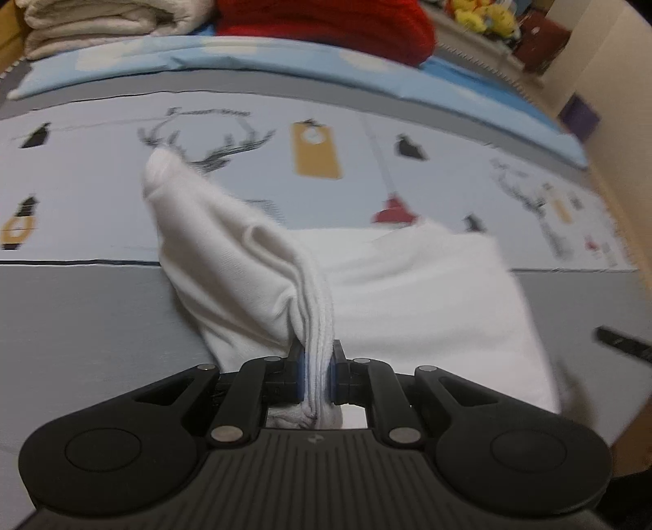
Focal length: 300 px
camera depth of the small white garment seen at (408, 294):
28 centimetres.
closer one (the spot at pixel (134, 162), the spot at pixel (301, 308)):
The spot at pixel (301, 308).
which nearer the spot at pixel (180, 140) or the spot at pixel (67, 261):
The spot at pixel (67, 261).
